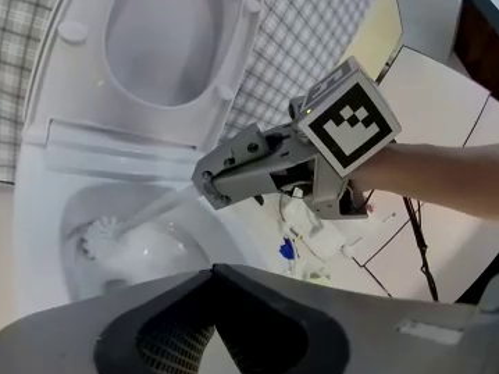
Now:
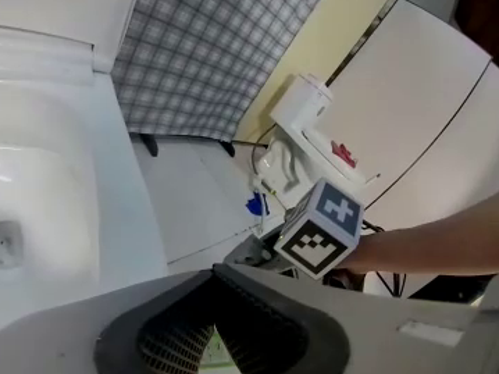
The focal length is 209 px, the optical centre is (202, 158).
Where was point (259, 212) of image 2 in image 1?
[291, 256]
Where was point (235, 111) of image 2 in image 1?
hidden
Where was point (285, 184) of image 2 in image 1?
[311, 229]
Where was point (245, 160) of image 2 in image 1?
[273, 207]
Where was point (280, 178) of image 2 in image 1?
[305, 224]
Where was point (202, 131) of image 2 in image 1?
hidden
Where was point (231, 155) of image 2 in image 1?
[261, 204]
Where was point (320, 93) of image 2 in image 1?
hidden
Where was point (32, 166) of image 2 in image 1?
[148, 236]
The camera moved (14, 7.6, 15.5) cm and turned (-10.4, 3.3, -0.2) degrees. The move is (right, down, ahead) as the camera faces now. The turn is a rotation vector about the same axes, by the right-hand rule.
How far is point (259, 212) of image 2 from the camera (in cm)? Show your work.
Match in image 1: (291, 256)
Lens distortion: too large to triangulate
Estimated depth ~ 100.2 cm
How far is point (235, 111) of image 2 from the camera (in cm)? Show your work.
Match in image 1: hidden, so can't triangulate
Estimated depth ~ 115.5 cm
